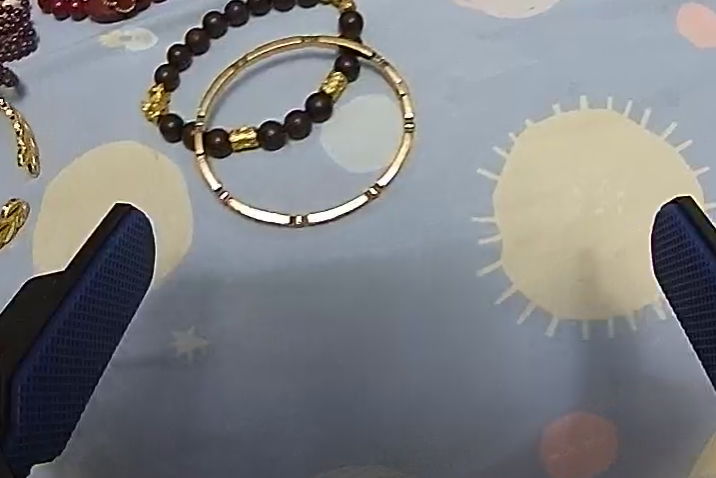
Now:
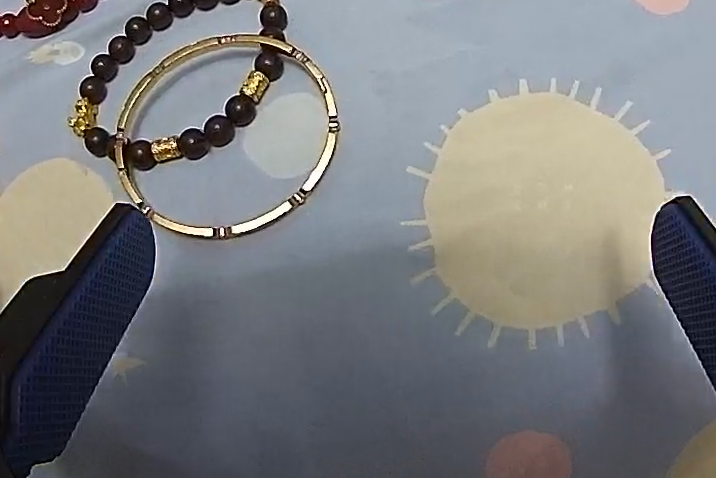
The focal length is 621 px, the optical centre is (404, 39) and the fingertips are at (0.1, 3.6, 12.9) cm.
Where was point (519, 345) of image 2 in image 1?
[574, 335]
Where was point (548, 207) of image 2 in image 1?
[604, 211]
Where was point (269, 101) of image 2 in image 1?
[346, 100]
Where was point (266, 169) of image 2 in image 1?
[343, 163]
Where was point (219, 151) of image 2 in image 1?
[296, 144]
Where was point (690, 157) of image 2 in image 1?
out of view
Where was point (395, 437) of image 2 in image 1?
[458, 417]
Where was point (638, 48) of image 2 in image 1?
[682, 75]
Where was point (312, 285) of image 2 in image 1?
[385, 273]
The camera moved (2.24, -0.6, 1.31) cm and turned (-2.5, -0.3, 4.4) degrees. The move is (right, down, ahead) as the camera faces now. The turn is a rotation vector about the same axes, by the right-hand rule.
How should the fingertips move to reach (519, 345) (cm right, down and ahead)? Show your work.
Match in image 1: (574, 335)
Lens distortion: too large to triangulate
Estimated depth ≈ 12.9 cm
Right of the camera ≈ 2.7 cm
Down from the camera ≈ 7.0 cm
From the fingertips = (right, down, depth) − fingertips = (2.7, 7.0, 12.9) − (0.1, 3.6, 12.9) = (2.6, 3.4, 0.0) cm
Is that point where the fingertips would close? no
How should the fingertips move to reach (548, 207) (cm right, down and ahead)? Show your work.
Match in image 1: (604, 211)
Lens distortion: too large to triangulate
Estimated depth ≈ 14.7 cm
Right of the camera ≈ 3.6 cm
Down from the camera ≈ 4.1 cm
From the fingertips = (right, down, depth) − fingertips = (3.6, 4.1, 14.7) − (0.1, 3.6, 12.9) = (3.5, 0.5, 1.8) cm
Is that point where the fingertips would close? no
